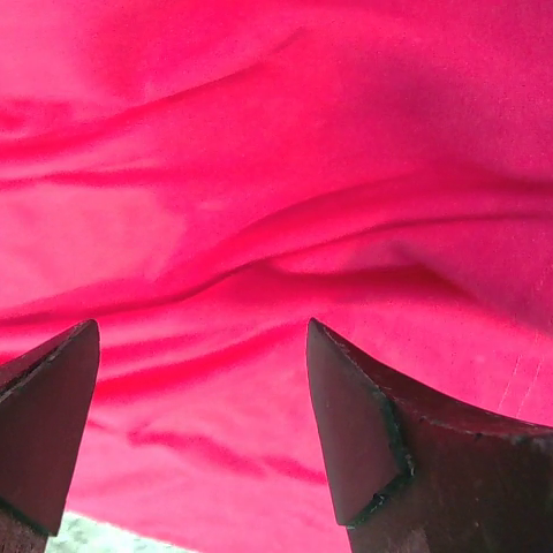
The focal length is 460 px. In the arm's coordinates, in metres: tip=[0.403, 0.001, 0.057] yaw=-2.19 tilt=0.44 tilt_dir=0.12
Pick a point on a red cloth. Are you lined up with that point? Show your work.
Red cloth: at (198, 175)
Spot straight below the gripper: (237, 265)
Gap right in the image: about -0.015 m
Gap up in the image: about 0.037 m
Image right, in the arm's axes = (cos(yaw), sin(yaw)) = (cos(-2.19), sin(-2.19)) = (-0.580, -0.814)
Image up, in the arm's axes = (-sin(yaw), cos(yaw)) = (0.814, -0.580)
Move = gap right * image right + gap up * image up = -0.015 * (-0.580, -0.814) + 0.037 * (0.814, -0.580) = (0.039, -0.009) m
New position = tip + move = (0.403, 0.001) + (0.039, -0.009) = (0.442, -0.008) m
Length of the move = sqrt(0.039^2 + (-0.009)^2) = 0.040 m
Lined up (within 0.02 m)? 0.040 >= 0.02, so no
